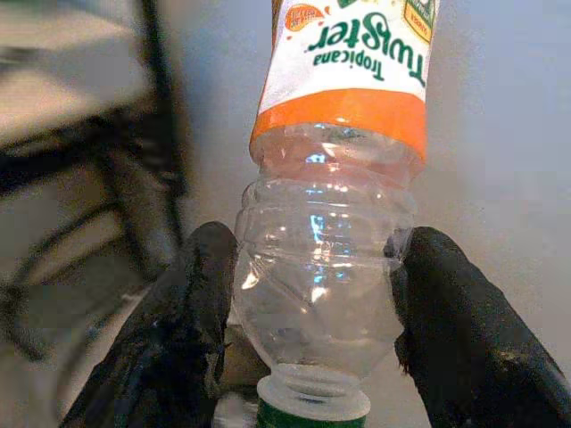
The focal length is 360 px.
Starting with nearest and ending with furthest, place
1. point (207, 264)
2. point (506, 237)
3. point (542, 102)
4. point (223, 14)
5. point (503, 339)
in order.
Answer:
1. point (503, 339)
2. point (207, 264)
3. point (542, 102)
4. point (506, 237)
5. point (223, 14)

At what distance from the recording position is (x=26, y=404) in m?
0.853

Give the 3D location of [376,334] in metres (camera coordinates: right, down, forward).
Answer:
(0.022, 0.029, 0.084)

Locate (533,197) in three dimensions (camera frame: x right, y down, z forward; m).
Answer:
(0.194, -0.011, 0.281)

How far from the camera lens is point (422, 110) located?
10.2cm

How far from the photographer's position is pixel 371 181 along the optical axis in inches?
3.55

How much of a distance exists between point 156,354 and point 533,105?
28.8 centimetres

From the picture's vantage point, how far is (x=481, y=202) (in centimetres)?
31.1

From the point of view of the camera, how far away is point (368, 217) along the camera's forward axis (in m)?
0.087

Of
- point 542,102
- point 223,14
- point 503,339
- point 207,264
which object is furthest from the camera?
point 223,14

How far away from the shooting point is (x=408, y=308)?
0.089 meters

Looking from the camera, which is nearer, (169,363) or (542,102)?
(169,363)

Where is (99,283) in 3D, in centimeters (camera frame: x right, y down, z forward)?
(-45.1, 17.9, 89.7)

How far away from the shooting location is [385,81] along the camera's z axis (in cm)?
9.4

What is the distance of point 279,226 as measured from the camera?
0.090m

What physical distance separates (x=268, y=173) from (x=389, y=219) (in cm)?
3.3

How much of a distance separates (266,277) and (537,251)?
0.304 m

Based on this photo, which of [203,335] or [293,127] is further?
[293,127]

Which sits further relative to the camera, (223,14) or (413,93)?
(223,14)

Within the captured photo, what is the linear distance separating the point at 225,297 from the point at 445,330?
0.047 meters

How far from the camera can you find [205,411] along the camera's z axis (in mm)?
70

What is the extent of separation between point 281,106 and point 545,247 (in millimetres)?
298

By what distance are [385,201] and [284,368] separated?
4.7 centimetres
